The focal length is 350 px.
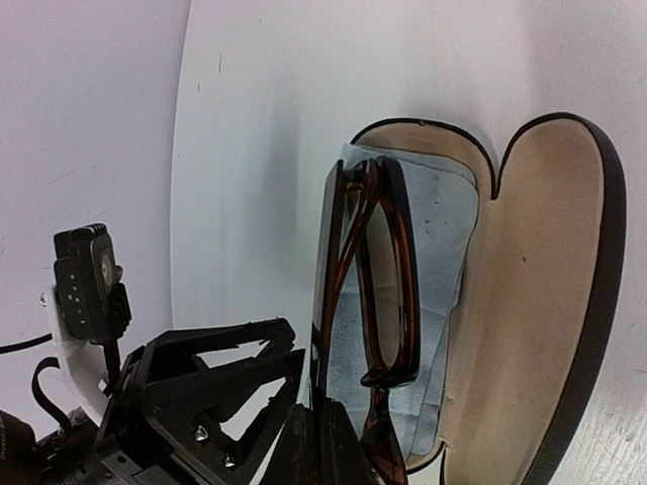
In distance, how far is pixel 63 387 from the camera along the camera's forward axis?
0.39 meters

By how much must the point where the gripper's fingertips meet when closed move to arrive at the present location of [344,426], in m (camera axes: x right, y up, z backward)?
(0.006, 0.006, 0.017)

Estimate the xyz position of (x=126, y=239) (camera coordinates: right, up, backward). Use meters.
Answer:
(-0.266, 0.005, -0.439)

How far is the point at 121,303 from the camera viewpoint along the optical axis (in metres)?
0.15

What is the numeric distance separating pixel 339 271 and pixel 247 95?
237 mm

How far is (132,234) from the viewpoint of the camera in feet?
1.46

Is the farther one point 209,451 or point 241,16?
point 241,16

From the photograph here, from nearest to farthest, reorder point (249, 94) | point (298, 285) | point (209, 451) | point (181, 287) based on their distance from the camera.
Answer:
point (209, 451), point (298, 285), point (249, 94), point (181, 287)

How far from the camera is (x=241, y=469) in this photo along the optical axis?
0.13 metres

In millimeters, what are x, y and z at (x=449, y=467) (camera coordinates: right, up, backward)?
(60, -101, -127)

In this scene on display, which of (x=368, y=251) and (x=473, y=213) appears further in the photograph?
(x=473, y=213)

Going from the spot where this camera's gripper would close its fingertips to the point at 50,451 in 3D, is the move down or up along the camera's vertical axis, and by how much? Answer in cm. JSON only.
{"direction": "down", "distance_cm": 6.0}

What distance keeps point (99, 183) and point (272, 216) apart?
0.31m

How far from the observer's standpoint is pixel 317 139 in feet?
0.69

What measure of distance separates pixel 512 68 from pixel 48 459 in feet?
0.94

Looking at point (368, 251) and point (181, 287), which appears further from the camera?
point (181, 287)

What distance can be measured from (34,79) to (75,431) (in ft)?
1.48

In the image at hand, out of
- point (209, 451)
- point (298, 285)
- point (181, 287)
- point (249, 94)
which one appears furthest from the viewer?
point (181, 287)

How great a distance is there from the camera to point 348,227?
0.342 feet

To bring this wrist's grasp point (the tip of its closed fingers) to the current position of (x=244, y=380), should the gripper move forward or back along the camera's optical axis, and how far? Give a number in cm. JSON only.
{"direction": "forward", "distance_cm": 4.7}

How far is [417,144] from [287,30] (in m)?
0.17

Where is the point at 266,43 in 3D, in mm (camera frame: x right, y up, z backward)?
(-42, 167, -256)

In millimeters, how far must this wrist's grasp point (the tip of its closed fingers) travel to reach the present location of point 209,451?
70

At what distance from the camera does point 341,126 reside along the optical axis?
0.633 ft

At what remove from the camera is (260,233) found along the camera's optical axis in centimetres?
26.6

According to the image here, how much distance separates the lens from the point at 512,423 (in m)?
0.10

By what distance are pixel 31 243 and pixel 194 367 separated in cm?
35.4
